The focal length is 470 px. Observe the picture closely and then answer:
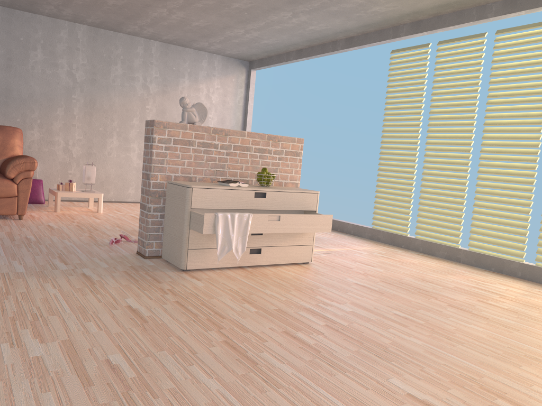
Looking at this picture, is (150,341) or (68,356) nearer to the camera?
(68,356)

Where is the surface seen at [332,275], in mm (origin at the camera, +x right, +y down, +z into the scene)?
(468, 553, 3594)

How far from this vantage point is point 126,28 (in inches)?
255

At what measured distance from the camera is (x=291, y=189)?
3804 millimetres

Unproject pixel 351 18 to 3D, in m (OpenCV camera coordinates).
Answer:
(0.89, -2.04, 5.18)

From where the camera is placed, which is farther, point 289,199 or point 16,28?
point 16,28

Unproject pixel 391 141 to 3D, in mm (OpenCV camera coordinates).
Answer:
(1383, -708, 5390)

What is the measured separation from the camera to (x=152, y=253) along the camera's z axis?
3.61m

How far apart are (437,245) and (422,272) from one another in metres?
0.93

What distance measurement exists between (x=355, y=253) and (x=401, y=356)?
2.48 m

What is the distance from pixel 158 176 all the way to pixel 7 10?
4.14m

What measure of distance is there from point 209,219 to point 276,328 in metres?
1.02

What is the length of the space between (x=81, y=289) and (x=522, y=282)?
11.3 ft

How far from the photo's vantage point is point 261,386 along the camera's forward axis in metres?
1.73

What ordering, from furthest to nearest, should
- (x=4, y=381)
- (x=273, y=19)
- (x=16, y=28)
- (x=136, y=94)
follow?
(x=136, y=94)
(x=16, y=28)
(x=273, y=19)
(x=4, y=381)

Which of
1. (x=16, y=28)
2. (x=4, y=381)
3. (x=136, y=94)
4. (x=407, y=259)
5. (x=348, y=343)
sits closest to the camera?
(x=4, y=381)

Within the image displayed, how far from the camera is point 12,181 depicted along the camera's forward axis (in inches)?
186

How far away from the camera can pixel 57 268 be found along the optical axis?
3100mm

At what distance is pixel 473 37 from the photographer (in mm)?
4540

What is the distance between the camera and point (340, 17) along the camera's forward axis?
5.20 m

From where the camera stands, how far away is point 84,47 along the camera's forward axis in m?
6.54

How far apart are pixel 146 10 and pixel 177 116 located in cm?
204

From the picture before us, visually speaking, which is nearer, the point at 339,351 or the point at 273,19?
the point at 339,351
